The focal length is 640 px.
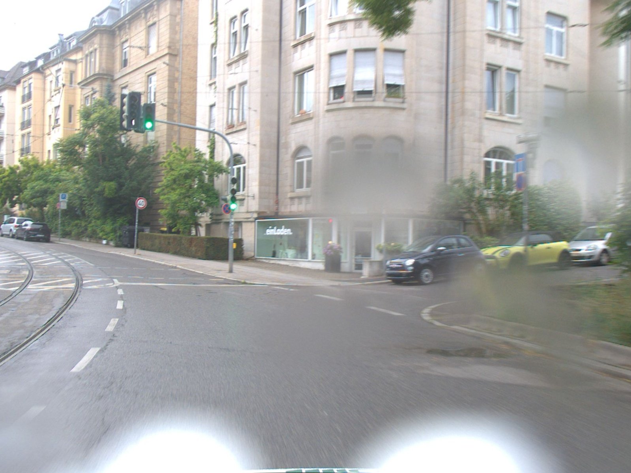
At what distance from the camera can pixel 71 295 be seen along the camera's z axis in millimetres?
15819

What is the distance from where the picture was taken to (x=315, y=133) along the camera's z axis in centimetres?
3049

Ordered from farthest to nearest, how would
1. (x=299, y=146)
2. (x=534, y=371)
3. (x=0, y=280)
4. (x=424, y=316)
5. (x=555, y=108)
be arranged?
1. (x=555, y=108)
2. (x=299, y=146)
3. (x=0, y=280)
4. (x=424, y=316)
5. (x=534, y=371)

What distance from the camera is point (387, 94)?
92.0ft

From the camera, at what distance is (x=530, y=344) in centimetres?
921

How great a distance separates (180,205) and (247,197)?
4.33 meters

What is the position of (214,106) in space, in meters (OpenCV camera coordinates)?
(-6.36, -7.81, 39.97)

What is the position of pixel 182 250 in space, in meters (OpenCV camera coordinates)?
(-7.17, 0.74, 34.08)

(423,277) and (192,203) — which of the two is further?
(192,203)

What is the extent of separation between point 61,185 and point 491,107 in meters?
39.7

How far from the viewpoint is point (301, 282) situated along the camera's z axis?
2227 centimetres

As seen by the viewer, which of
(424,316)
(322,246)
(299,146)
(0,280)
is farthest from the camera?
(299,146)

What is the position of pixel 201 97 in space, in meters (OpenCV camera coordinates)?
(-7.47, -8.72, 41.68)

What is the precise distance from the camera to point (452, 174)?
29711 mm

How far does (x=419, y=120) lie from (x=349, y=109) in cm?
339

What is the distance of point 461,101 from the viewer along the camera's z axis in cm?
2931

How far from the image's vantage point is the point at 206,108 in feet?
135

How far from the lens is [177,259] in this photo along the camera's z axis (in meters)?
33.3

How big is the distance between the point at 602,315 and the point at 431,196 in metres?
20.9

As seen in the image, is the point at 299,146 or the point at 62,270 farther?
the point at 299,146

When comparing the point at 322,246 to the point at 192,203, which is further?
the point at 192,203

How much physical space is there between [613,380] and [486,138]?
23.9 meters

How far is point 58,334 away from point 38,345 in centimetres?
80
